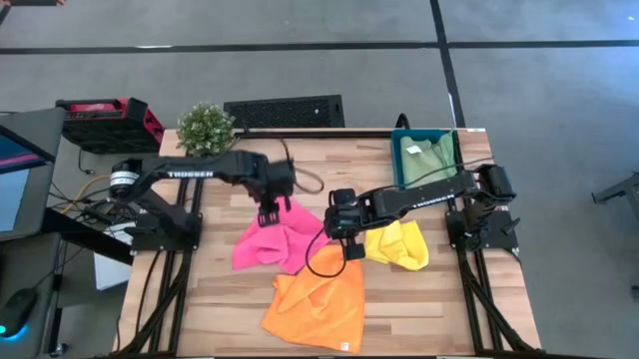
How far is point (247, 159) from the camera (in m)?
0.72
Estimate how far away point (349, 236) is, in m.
0.88
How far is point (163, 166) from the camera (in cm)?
65.9
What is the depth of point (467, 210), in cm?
90.1
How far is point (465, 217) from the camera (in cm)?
89.8
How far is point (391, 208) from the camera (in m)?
0.71
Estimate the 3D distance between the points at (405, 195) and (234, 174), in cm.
38.1
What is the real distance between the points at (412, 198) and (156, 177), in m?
0.55
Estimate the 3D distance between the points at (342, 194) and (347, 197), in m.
0.02
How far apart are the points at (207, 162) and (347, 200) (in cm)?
39.1
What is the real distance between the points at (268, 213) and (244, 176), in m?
0.17
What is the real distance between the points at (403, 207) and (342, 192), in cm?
22.6
